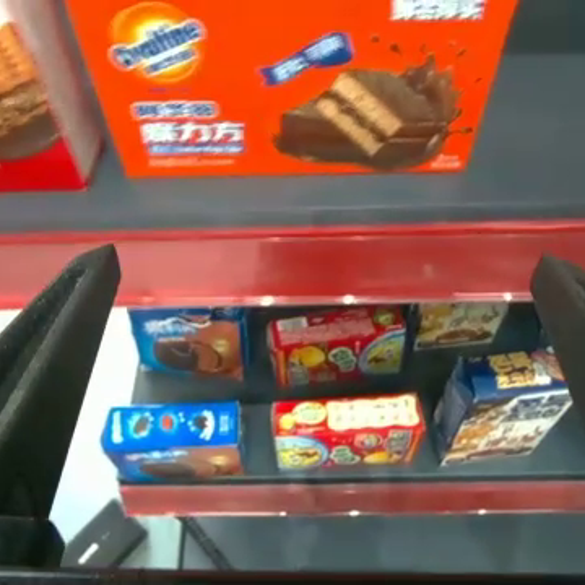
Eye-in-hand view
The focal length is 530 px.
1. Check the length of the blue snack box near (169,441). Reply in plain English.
Roughly 0.132m.
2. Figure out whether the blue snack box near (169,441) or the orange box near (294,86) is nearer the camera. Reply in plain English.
The orange box, I think.
